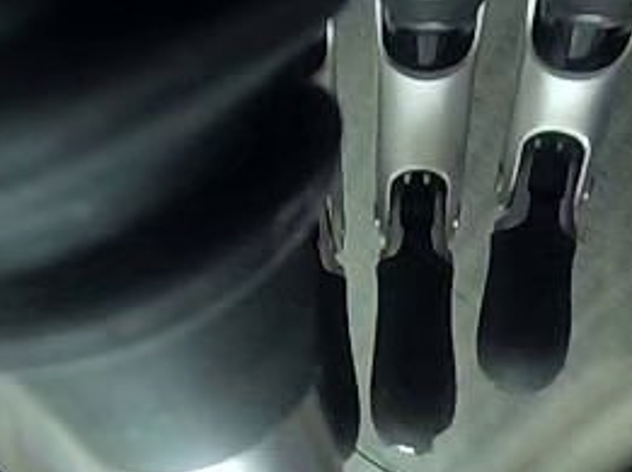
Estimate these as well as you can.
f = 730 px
### Depth estimate for the point at <228, 311>, please. [centimeters]
6.7

### What distance separates the point at <10, 54> from the point at <269, 383>? [centimeters]
3.8

### Check: the point at <122, 422> nearer than 4.3 cm to camera? Reply YES or NO.
NO.

### Depth to the point at <228, 49>, please. [centimeters]
5.8

### Is the point at <10, 54> farther from the camera than the point at <269, 383>? Reply YES or NO.
NO.

